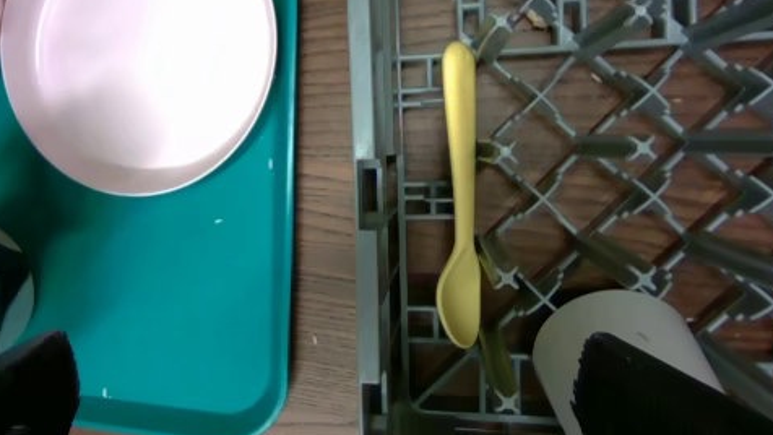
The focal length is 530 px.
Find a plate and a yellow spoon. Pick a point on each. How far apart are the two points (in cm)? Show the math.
Plate: at (140, 21), depth ≈ 34.0 cm
Yellow spoon: at (462, 275), depth ≈ 27.5 cm
Offset in the image plane ≈ 24.3 cm
Depth offset = 34.0 − 27.5 = 6.5 cm
Straight-line distance = √(offset in the image plane² + depth offset²) = √(24.3² + 6.5²) = 25.2 cm
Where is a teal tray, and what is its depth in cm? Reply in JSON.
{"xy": [161, 268], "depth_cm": 34.8}
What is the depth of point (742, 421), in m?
0.06
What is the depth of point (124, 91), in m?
0.34
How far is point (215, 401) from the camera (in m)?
0.34
